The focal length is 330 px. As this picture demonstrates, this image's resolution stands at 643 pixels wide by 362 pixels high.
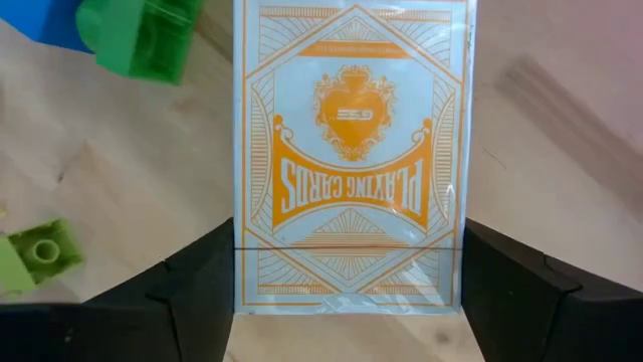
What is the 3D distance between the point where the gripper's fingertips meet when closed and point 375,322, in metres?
0.088

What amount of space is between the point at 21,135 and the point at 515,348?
0.256 m

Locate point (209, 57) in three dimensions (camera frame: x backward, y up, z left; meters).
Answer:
(-0.162, 0.060, 0.055)

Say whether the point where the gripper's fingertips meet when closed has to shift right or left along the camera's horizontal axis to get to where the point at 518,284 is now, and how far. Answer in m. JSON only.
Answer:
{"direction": "right", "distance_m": 0.032}

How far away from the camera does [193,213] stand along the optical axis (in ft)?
0.591

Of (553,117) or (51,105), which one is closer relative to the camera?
(553,117)

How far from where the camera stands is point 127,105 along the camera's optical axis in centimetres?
17.4

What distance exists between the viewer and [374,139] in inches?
3.50

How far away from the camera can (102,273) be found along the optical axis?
0.199 meters

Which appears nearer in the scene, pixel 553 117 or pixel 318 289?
pixel 318 289

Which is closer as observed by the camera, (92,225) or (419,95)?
(419,95)

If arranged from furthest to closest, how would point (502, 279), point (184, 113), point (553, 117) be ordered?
point (184, 113) > point (553, 117) > point (502, 279)

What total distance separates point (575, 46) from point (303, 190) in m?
0.131

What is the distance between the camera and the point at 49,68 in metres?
0.178

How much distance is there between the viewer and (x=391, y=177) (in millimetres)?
89

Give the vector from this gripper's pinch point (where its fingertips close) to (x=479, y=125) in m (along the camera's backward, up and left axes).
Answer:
(-0.037, 0.043, -0.060)

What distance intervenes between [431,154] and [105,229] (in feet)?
0.629

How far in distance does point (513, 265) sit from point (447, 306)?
1.09 inches

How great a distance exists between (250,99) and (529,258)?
7.8 centimetres

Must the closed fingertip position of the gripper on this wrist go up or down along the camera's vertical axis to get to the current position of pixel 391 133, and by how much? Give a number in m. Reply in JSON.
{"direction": "up", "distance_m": 0.031}

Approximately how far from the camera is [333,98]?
0.289 ft

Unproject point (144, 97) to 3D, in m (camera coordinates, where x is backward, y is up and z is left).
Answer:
(-0.172, 0.043, 0.093)

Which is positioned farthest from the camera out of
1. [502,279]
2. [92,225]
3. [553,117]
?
[92,225]

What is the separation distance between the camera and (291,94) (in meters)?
0.088

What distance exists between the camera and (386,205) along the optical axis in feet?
0.295

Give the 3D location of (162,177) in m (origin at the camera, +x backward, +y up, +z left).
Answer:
(-0.179, 0.001, 0.087)
